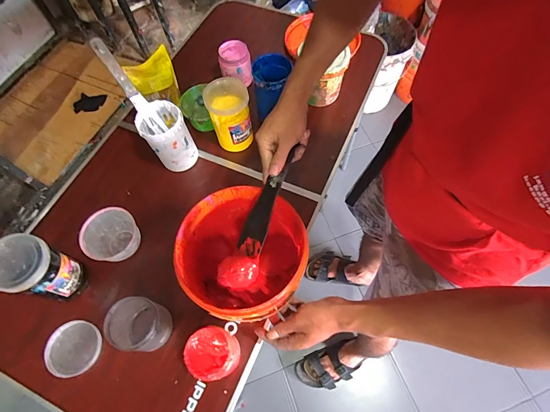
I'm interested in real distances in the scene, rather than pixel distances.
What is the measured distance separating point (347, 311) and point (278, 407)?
940 millimetres

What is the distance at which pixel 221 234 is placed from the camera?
68.3cm

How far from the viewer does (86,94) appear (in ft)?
5.333

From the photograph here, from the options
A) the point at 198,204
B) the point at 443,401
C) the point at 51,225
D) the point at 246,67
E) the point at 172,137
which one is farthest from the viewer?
the point at 443,401

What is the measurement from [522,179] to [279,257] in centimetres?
48.1

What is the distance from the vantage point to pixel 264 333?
0.526m

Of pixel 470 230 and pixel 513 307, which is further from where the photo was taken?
pixel 470 230

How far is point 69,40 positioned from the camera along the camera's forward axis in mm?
1888

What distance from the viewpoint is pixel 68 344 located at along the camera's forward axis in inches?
24.05

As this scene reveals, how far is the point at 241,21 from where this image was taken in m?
1.029

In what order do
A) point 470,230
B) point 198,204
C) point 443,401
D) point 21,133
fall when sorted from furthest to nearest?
point 21,133
point 443,401
point 198,204
point 470,230

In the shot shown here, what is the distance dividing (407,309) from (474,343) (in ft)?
0.274

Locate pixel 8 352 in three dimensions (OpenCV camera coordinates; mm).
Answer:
(-502, 275, 595)

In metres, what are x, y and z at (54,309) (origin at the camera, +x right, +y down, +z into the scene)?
(-0.451, 0.212, 0.647)

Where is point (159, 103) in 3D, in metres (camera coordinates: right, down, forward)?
(-0.253, -0.225, 0.694)

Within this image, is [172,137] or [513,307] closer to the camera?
[513,307]

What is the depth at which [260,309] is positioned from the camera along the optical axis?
19.38 inches

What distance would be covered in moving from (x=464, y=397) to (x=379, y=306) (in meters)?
1.080

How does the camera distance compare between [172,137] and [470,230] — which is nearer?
[470,230]

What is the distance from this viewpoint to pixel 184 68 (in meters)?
1.001

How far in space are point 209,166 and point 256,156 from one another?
0.400 ft

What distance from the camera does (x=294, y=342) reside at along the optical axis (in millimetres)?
498

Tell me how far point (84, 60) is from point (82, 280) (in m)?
1.696
